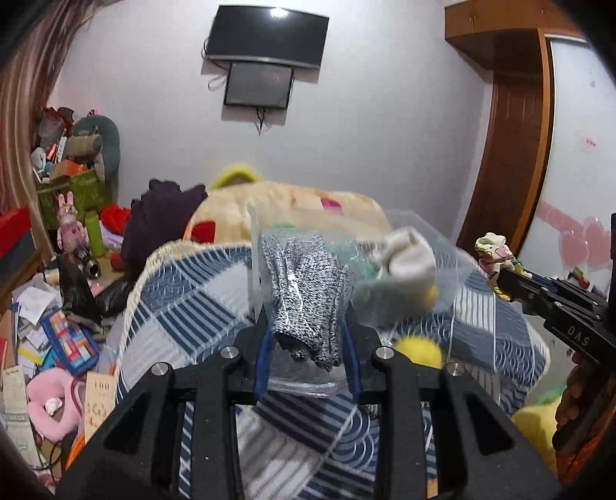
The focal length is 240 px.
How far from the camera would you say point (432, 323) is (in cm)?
25.2

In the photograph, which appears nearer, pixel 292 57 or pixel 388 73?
pixel 292 57

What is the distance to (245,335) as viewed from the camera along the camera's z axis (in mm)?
90

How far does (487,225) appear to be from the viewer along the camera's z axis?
1.760 m

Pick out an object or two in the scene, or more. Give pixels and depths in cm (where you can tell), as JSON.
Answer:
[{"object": "yellow plush ball", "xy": [419, 349], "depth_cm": 17.6}, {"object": "bin", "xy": [450, 269]}, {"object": "wooden wardrobe", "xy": [511, 134]}, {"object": "cream cloth", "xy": [408, 254], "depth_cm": 23.4}]

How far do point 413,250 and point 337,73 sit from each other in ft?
5.215

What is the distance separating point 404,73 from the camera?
4.388ft

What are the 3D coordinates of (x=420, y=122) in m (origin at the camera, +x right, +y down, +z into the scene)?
(0.904, -1.029, 1.566)

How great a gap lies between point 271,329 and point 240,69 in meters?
1.541

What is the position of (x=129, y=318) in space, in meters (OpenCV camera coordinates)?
(-0.226, 0.087, 0.226)

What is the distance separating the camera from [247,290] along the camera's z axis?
0.280m

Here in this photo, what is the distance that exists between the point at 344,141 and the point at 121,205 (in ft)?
5.598

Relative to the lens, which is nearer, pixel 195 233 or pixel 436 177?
pixel 195 233

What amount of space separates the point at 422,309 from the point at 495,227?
2136 millimetres

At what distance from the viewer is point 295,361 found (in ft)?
0.326

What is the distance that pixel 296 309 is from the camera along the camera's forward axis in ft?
0.364

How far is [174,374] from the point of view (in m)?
0.065

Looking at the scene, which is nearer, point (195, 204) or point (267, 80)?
point (195, 204)
